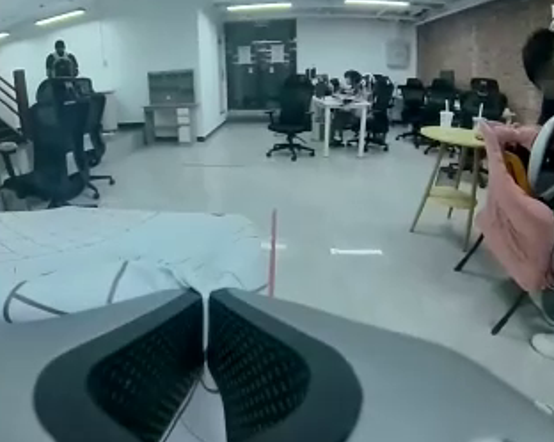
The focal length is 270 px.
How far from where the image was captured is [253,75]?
16.076 feet

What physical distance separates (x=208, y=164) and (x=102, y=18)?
11.119 ft

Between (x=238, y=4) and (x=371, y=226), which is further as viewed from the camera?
(x=238, y=4)

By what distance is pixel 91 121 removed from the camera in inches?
72.72

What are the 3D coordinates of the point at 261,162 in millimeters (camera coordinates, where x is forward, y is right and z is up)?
(3311, -175, 727)

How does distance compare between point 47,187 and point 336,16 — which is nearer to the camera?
point 47,187

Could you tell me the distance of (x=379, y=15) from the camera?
440.1 cm

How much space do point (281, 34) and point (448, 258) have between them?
16.048ft

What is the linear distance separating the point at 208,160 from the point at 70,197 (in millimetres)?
2048

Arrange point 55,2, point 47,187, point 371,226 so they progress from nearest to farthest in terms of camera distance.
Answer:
1. point 47,187
2. point 371,226
3. point 55,2

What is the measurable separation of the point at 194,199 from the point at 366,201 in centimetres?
155.9

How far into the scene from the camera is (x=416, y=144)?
4307 millimetres

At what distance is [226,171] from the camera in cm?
298.9

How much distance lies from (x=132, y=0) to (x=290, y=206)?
4.22m

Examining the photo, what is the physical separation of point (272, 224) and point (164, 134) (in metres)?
3.11

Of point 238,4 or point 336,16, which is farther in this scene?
point 336,16

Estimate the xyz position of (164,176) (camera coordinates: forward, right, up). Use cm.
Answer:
(275.9, -124.2, 46.7)

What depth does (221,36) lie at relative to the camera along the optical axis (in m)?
4.36

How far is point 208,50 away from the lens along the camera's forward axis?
3.87 meters

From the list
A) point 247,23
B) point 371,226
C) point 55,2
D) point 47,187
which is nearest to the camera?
point 47,187

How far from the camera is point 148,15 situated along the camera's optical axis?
3.12m

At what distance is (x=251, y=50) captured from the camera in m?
4.67

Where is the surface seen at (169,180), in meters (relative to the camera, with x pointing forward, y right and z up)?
(2.687, -1.143, 0.415)
